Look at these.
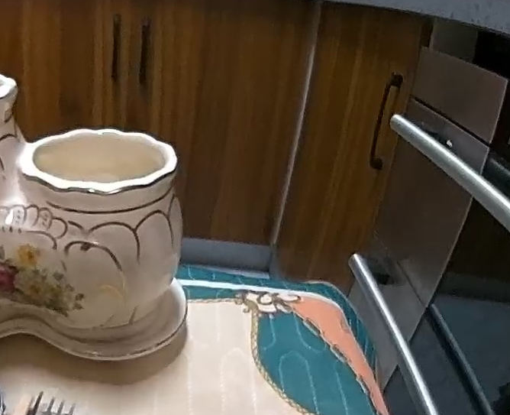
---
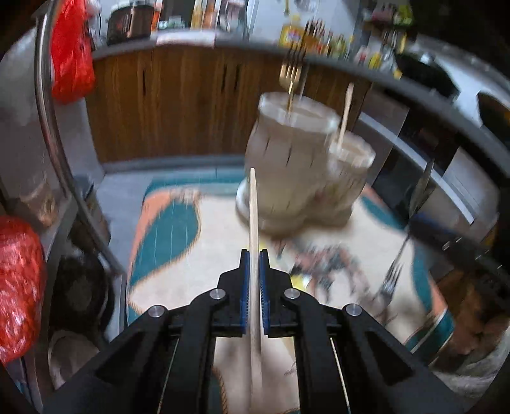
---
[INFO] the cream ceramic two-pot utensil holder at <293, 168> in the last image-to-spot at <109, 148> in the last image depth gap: 70 centimetres.
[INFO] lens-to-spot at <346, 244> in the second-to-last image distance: 81 centimetres.
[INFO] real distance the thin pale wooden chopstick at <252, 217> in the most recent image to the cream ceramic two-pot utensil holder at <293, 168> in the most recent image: 7 centimetres.
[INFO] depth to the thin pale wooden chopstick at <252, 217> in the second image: 15 centimetres.
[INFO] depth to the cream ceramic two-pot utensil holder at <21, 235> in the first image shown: 21 centimetres.
